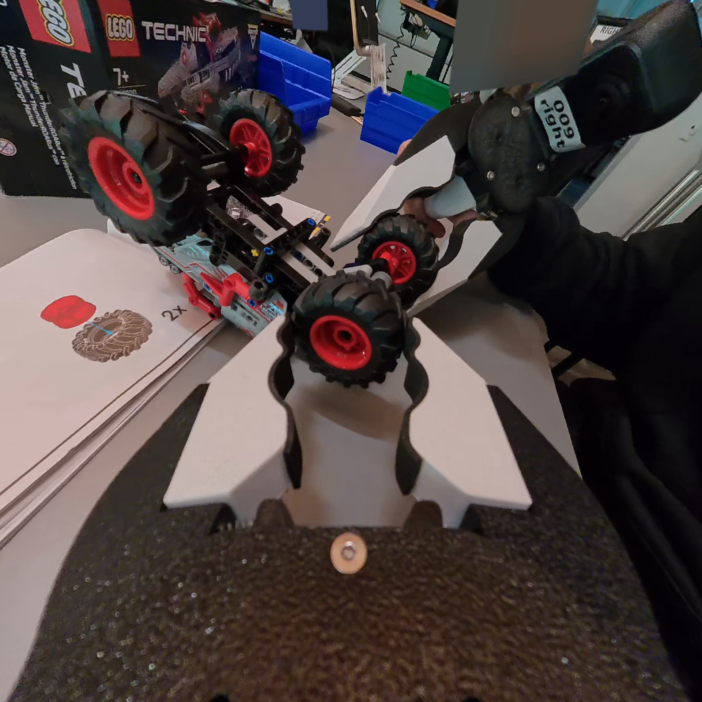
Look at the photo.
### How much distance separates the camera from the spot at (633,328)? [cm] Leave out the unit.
33.0

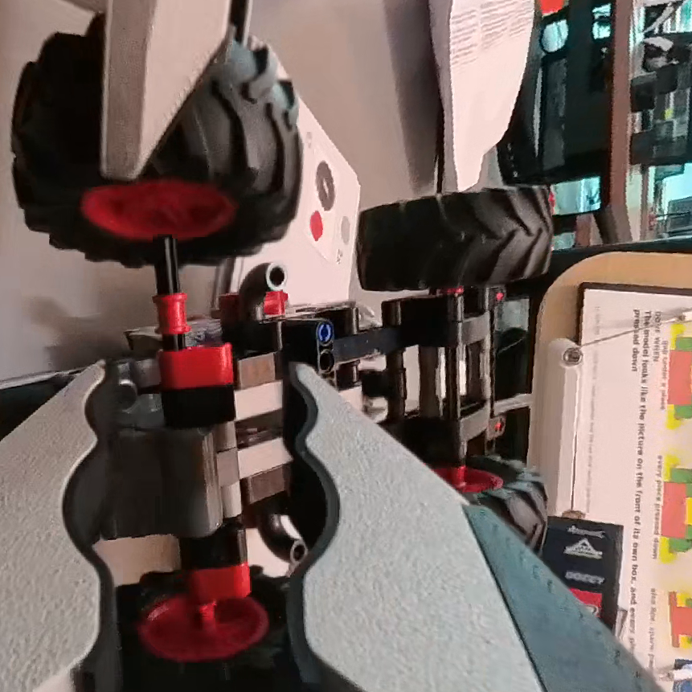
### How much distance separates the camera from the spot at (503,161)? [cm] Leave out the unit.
245.2

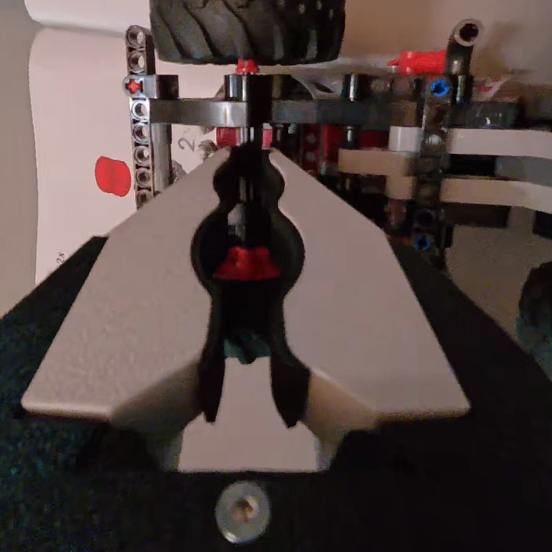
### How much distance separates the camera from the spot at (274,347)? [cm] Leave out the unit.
7.7

